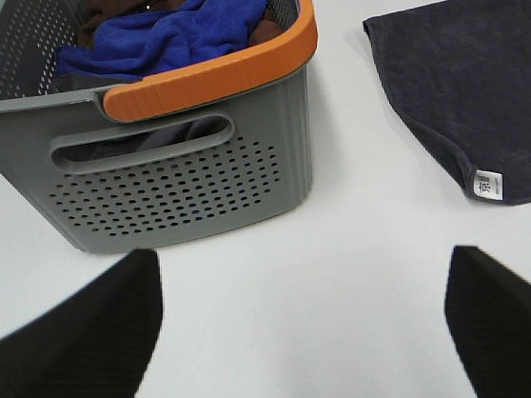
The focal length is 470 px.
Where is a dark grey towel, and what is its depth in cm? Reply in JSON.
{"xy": [496, 77], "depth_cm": 53.9}
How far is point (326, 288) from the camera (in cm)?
38.7
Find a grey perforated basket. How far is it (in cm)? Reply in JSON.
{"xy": [240, 175], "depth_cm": 37.5}
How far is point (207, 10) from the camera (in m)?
0.512
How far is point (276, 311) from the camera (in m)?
0.378
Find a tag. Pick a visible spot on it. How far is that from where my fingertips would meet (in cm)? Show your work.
Where the fingertips would meet: at (302, 280), depth ≈ 12.1 cm
Tag: at (487, 182), depth ≈ 42.7 cm
Forward = object depth - fingertip depth = 42.7 - 12.1 = 30.6 cm
Right of the fingertips ≈ 16.7 cm
Down from the fingertips ≈ -0.9 cm
Distance = √(forward² + right² + down²) = √(30.6² + 16.7² + (-0.9)²) = 34.9 cm
